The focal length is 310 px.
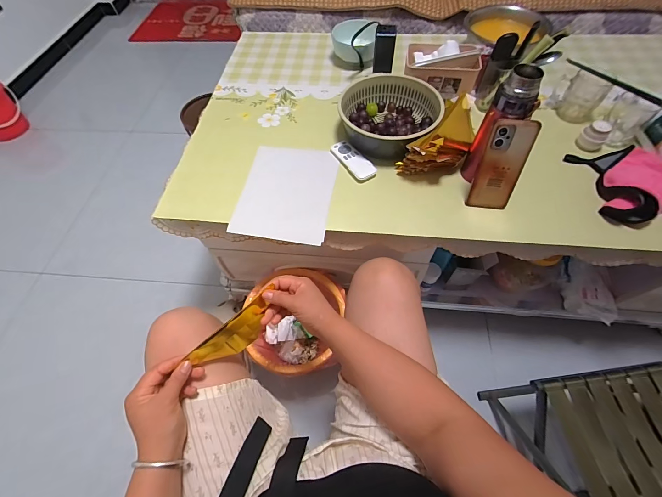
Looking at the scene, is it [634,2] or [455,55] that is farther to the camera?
[634,2]

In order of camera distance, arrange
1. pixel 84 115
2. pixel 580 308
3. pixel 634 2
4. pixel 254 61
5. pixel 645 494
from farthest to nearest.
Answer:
pixel 84 115 > pixel 634 2 > pixel 254 61 > pixel 580 308 > pixel 645 494

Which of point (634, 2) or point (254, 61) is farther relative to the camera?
point (634, 2)

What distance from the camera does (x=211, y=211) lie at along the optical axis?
631 mm

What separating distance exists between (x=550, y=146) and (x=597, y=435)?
64.6 cm

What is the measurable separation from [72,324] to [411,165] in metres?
1.209

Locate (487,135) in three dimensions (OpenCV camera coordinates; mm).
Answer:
(275, -199, 538)

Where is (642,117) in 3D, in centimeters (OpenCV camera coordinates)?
(67.7, -28.4, 66.6)

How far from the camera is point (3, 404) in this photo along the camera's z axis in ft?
2.996

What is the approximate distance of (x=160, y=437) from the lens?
0.385 m

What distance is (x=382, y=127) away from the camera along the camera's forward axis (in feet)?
2.298

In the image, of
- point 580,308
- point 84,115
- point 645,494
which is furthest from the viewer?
point 84,115

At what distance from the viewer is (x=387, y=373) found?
16.48 inches

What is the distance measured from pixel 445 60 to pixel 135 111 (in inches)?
69.69

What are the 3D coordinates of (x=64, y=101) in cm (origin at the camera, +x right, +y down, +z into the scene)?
(-154.4, -84.8, 177.2)

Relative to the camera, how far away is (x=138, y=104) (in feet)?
5.869

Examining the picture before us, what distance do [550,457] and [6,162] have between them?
8.151ft

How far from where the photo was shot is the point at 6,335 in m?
1.015

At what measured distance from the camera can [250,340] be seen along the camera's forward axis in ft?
1.711

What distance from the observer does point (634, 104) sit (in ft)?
2.197

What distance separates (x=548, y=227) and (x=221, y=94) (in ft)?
3.084

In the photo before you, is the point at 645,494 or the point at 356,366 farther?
the point at 645,494

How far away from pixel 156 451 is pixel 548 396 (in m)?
0.723
